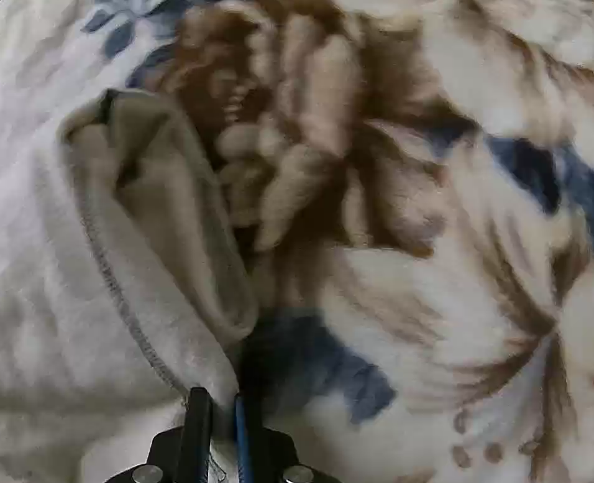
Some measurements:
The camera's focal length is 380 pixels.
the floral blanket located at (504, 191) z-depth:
13.6cm
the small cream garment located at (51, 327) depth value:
12.7cm
